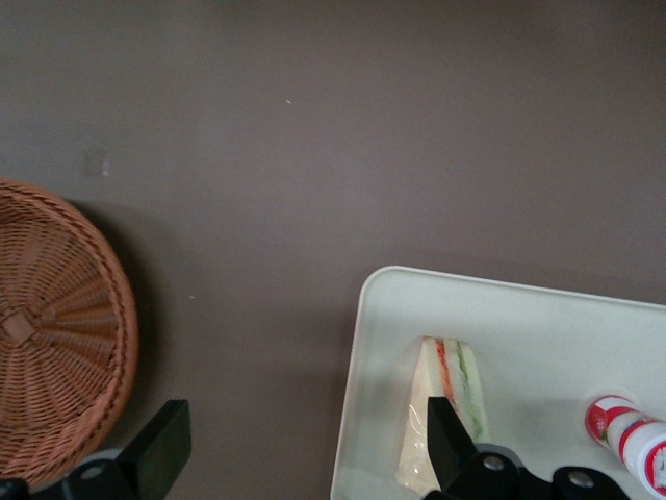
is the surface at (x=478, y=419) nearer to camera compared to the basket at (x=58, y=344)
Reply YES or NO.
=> YES.
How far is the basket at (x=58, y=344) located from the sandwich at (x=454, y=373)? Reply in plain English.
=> Between the basket at (x=58, y=344) and the sandwich at (x=454, y=373), the distance is 39.6 cm.
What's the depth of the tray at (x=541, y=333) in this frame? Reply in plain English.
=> From the lens, the tray at (x=541, y=333) is about 38.5 cm away.
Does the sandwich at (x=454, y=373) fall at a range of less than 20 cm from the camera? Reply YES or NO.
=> NO.
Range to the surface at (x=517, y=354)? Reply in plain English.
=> The distance between the lens and the surface at (x=517, y=354) is 38.8 cm.
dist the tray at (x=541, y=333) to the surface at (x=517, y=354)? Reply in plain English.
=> A string stretched from the tray at (x=541, y=333) to the surface at (x=517, y=354) would measure 3.0 cm.
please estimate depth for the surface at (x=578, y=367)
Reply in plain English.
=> The camera is separated from the surface at (x=578, y=367) by 38.3 cm.
